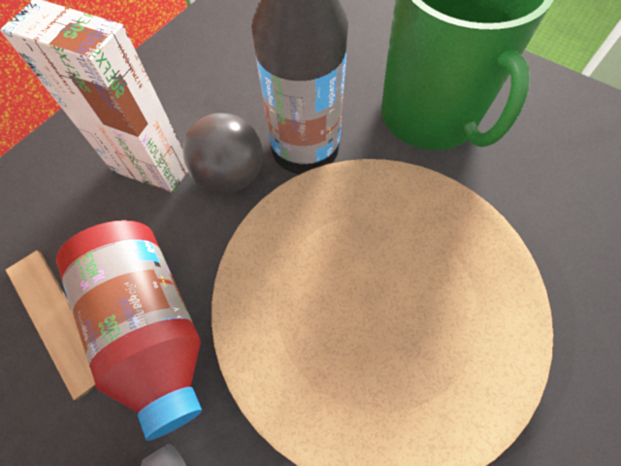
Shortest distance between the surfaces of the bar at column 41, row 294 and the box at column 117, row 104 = 7.9cm
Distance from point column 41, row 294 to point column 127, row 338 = 11.2cm
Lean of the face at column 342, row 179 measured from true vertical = 69 deg
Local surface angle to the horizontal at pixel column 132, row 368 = 35 deg
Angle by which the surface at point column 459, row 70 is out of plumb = 2 deg
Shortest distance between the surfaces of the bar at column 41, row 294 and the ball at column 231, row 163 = 11.7cm
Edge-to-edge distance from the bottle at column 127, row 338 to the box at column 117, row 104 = 4.4cm
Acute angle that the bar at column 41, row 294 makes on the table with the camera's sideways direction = 51 deg
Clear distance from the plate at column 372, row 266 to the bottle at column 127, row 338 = 0.8cm
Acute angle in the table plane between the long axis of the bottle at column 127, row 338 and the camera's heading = 28 deg
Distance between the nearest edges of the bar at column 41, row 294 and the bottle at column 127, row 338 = 1.2cm
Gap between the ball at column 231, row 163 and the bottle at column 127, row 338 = 4.6cm
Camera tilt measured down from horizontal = 64 deg
